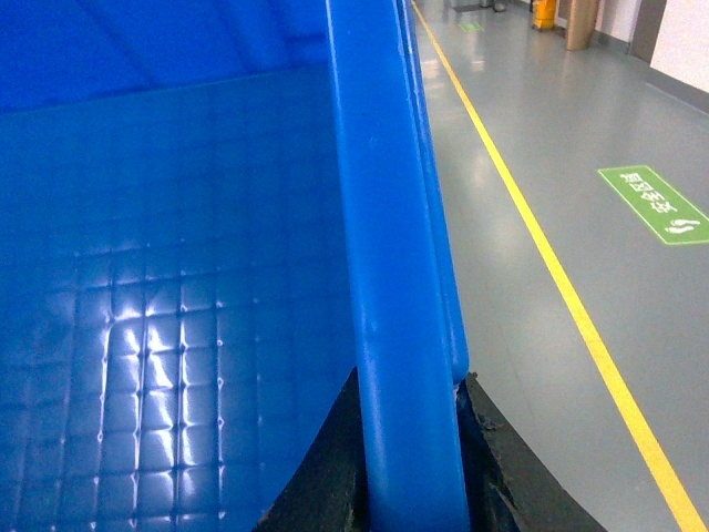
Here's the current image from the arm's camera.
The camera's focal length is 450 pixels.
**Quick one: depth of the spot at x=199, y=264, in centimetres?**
25.1

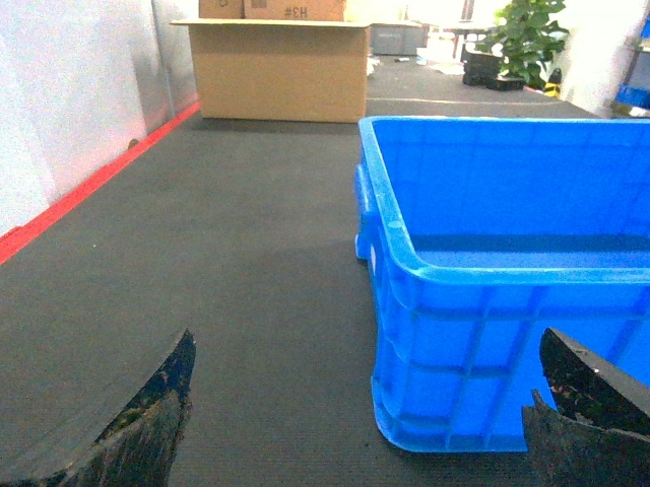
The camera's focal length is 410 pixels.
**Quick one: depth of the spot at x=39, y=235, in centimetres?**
58.0

